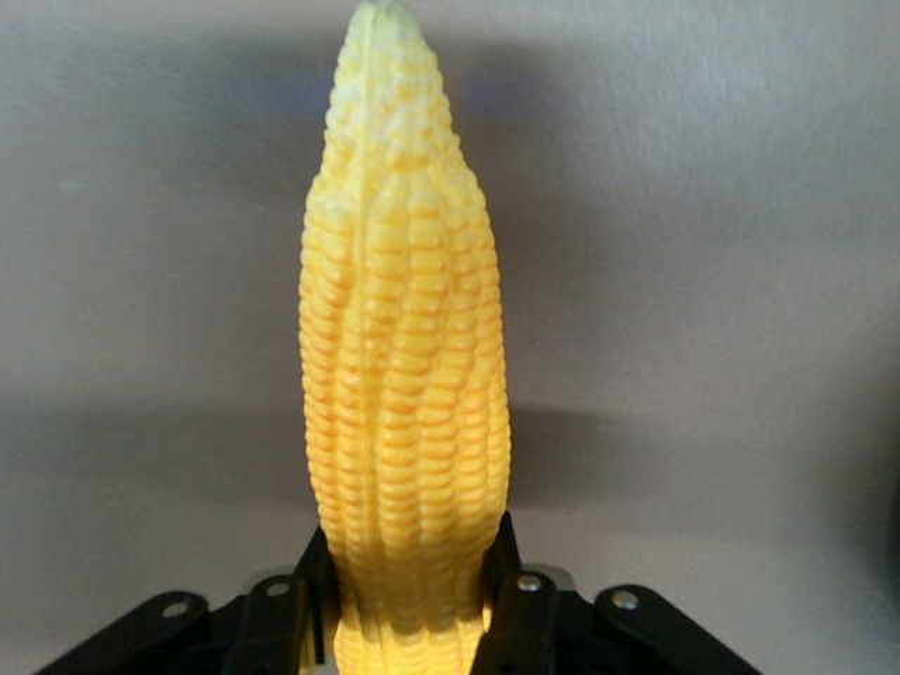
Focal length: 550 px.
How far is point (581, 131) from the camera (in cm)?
12.5
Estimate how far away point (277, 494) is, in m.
0.177
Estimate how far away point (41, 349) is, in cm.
16.2
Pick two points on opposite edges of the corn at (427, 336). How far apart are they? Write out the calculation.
True size ≈ 4.1 cm
Edge pixels: (301, 345), (501, 332)
Apparent size = sqrt((501 - 301)^2 + (345 - 332)^2) = 200 px
